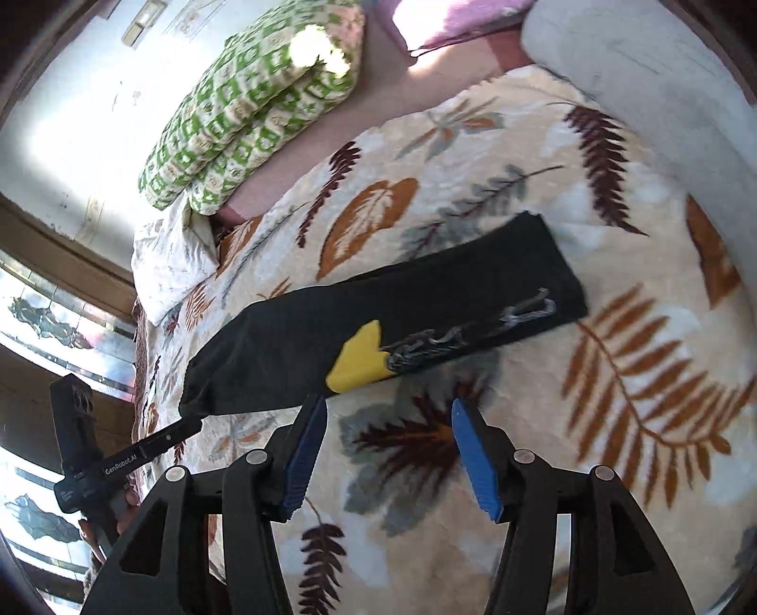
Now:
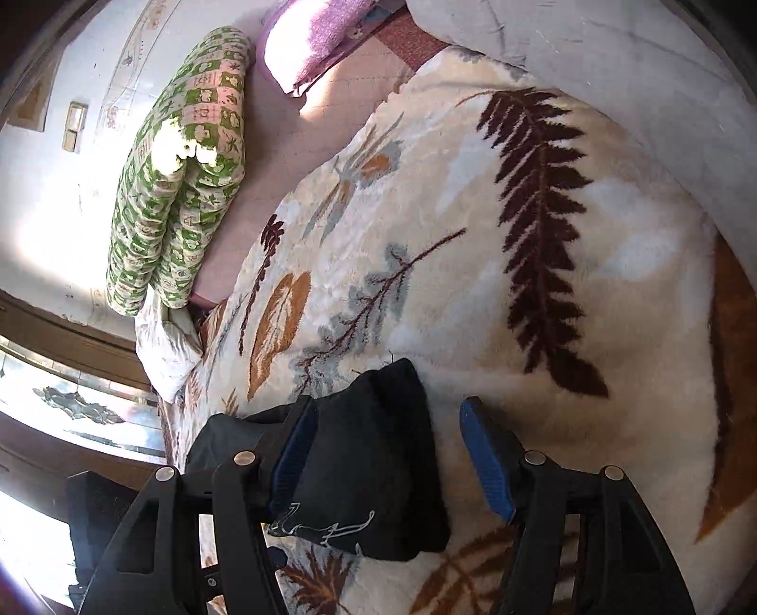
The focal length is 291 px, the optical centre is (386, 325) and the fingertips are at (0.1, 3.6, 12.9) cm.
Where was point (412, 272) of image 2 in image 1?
[529, 180]
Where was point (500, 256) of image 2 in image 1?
[585, 181]
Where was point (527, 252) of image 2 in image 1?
[599, 181]
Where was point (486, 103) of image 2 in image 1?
[570, 110]
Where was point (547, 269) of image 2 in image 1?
[610, 190]
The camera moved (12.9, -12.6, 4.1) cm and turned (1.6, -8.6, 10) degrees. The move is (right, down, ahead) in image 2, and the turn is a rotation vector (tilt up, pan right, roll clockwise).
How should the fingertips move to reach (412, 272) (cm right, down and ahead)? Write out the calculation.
In image 1: (529, 180)
Lens distortion: too large to triangulate
Depth ≈ 17.2 cm
Right of the camera = (x - centre x) · depth / focal length = (412 - 386) · 17.2 / 291 = 1.5 cm
Down from the camera = (y - centre y) · depth / focal length = (272 - 325) · 17.2 / 291 = -3.1 cm
Offset = (right, down, depth) - fingertips = (1.5, -3.1, 17.2) - (0.1, 3.6, 12.9) = (1.4, -6.7, 4.3) cm
If I closed now, would that point be between the fingertips? no
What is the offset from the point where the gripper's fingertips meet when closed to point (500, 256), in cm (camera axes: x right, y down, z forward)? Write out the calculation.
In image 1: (585, 181)
Lens distortion: too large to triangulate
Depth ≈ 13.2 cm
Right of the camera ≈ 5.6 cm
Down from the camera ≈ -3.4 cm
Offset = (right, down, depth) - fingertips = (5.6, -3.4, 13.2) - (0.1, 3.6, 12.9) = (5.5, -7.0, 0.3) cm
If I closed now, would that point be between the fingertips? no
